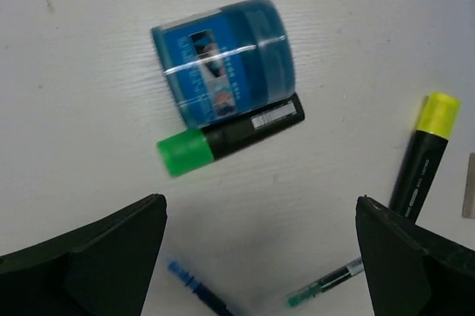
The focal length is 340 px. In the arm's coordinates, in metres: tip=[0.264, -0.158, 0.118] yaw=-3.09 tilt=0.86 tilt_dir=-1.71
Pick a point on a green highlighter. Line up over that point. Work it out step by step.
Green highlighter: at (230, 134)
Going straight down, the gripper lands at: (235, 180)
Offset right in the picture ≈ -0.005 m
Offset up in the picture ≈ 0.033 m
Picture right, in the arm's axes = (cos(yaw), sin(yaw)) = (cos(-3.09), sin(-3.09)) = (-0.999, -0.052)
Picture up, in the arm's axes = (-sin(yaw), cos(yaw)) = (0.052, -0.999)
Move = offset right × picture right + offset up × picture up = -0.005 × (-0.999, -0.052) + 0.033 × (0.052, -0.999) = (0.007, -0.033) m
Target = tip + move = (0.264, -0.158) + (0.007, -0.033) = (0.271, -0.191) m
Length of the move = √(0.007² + (-0.033)²) = 0.034 m
Lined up to begin with (within 0.02 m)? 0.034 ≥ 0.02, so no
